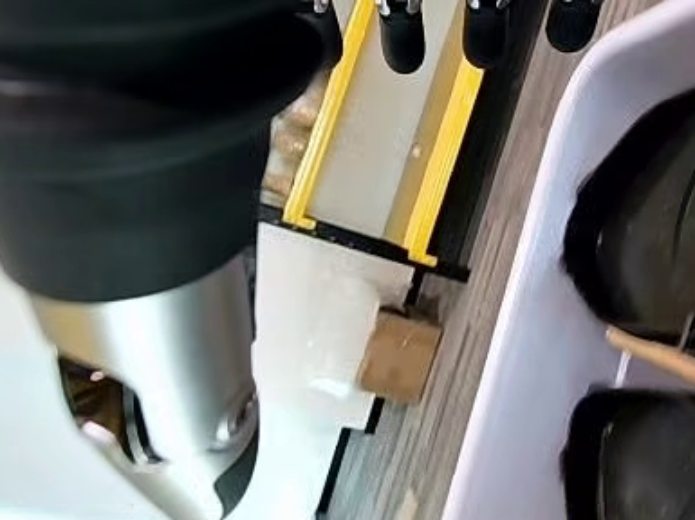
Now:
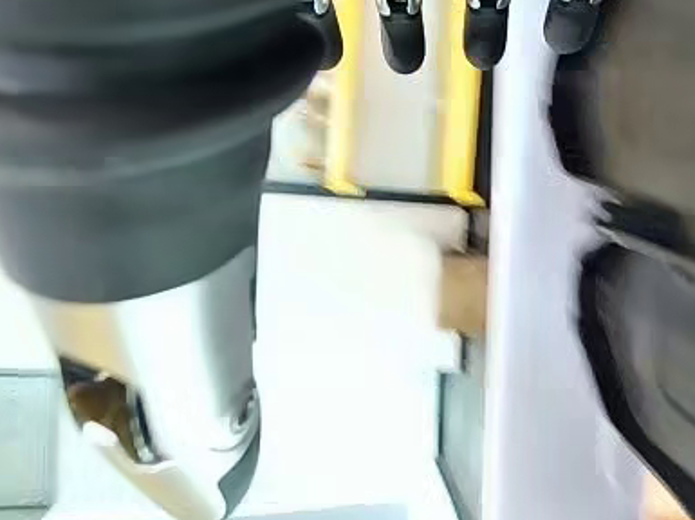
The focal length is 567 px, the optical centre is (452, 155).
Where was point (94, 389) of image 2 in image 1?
on the gripper
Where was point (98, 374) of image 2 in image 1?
on the gripper
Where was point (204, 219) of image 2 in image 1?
on the gripper
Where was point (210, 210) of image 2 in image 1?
on the gripper
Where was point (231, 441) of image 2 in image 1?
on the gripper
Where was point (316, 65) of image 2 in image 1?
on the gripper
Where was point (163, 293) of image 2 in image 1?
on the gripper
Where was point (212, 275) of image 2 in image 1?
on the gripper
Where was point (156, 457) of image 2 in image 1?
on the gripper
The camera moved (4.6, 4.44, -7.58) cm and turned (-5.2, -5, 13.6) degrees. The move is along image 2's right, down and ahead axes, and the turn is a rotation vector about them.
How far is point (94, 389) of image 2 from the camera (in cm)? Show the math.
Same point in image 1: it moves with the camera, so can't triangulate
Estimated depth ≈ 8.4 cm
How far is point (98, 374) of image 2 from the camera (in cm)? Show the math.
Same point in image 1: it moves with the camera, so can't triangulate
Estimated depth ≈ 8.1 cm
